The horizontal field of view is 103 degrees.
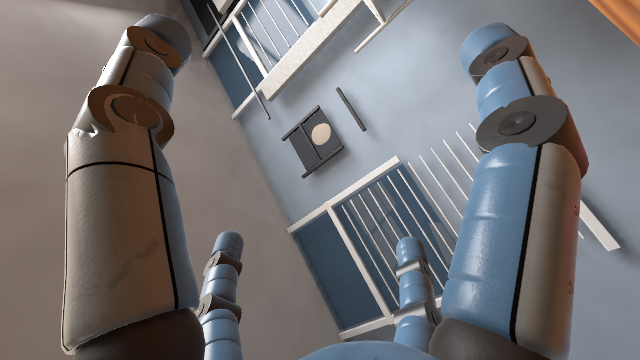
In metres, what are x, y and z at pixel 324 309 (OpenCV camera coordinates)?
(0.037, 1.060, 2.095)

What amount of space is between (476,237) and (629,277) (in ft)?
6.67

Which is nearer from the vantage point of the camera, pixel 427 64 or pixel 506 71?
pixel 506 71

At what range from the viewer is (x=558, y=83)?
4.620 feet

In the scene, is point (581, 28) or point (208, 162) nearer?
point (581, 28)

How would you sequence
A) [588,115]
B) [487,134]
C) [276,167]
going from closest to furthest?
[487,134] < [588,115] < [276,167]

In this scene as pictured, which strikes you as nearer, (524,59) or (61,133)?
(524,59)

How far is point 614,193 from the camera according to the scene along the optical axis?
1.31 metres

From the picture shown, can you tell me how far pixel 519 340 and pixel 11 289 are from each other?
153.5 centimetres

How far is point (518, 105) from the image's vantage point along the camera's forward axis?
6.1 cm

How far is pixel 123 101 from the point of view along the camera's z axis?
58 millimetres

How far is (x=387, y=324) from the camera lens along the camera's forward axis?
185.5cm

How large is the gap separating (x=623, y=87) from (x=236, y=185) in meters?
2.42

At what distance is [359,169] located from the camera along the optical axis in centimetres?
201.1

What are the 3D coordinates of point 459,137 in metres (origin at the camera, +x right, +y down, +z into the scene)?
(0.873, -0.266, 1.603)

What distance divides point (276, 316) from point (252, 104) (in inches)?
75.46

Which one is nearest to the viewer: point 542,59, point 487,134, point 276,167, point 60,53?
point 487,134

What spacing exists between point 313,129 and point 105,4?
2034 millimetres

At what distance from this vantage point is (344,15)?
186.7cm

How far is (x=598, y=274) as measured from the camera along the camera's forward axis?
134.9 centimetres

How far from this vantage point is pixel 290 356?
1.64 metres

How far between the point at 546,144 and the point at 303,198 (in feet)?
7.38

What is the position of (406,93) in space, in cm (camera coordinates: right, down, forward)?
(61.3, -61.3, 181.6)
